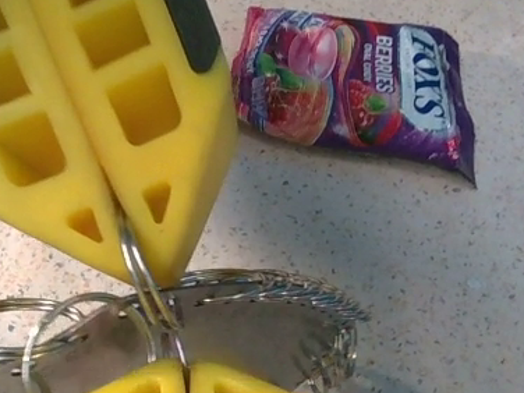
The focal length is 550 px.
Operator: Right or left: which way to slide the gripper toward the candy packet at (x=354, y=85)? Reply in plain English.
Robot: To bring the tool in line with the candy packet at (x=354, y=85), nudge it right.
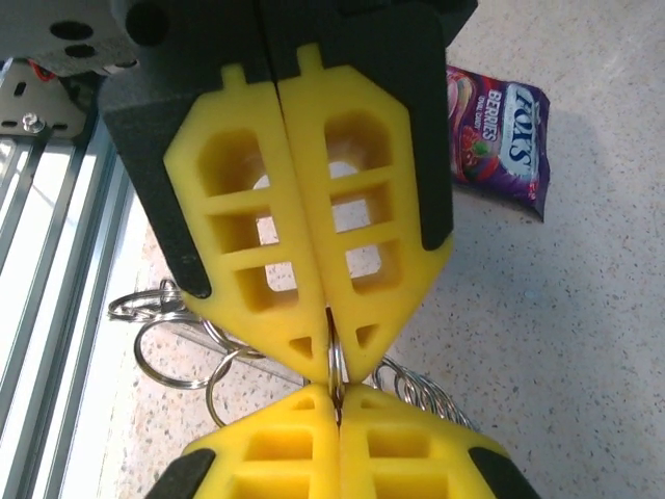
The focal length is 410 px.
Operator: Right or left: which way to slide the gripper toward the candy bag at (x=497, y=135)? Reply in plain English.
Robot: To bring the tool in line with the candy bag at (x=497, y=135), nudge it right.
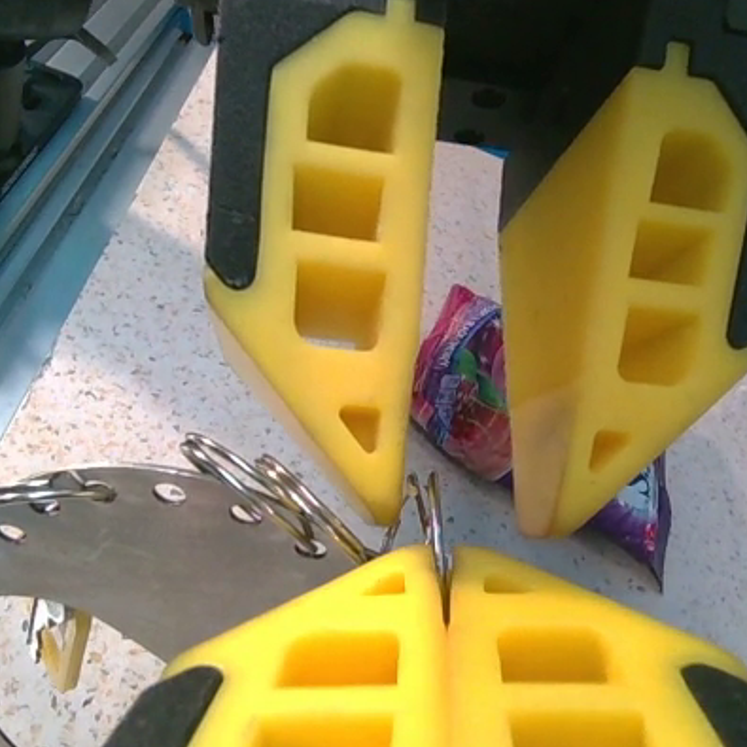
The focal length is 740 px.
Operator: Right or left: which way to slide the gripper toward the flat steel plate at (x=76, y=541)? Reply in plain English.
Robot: To bring the tool in line with the flat steel plate at (x=76, y=541), nudge it left.
